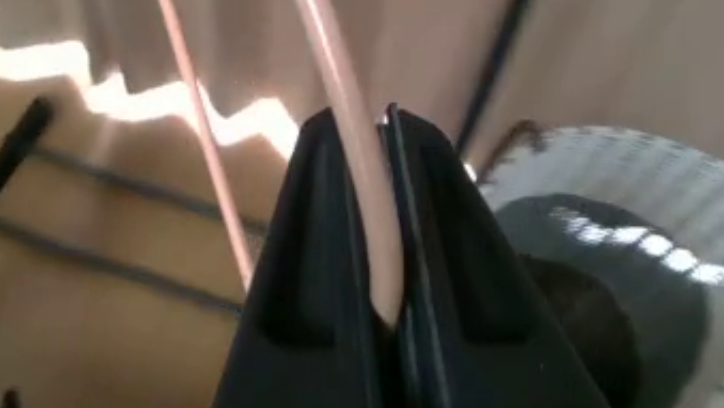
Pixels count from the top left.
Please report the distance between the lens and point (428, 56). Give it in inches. approximately 42.3 inches
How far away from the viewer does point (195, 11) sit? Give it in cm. approximately 105.0 centimeters
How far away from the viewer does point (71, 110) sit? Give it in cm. approximately 121.5 centimeters
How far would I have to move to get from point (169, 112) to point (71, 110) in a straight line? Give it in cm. approximately 17.5 centimeters
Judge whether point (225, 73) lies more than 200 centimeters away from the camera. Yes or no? no
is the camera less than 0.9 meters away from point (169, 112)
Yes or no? no
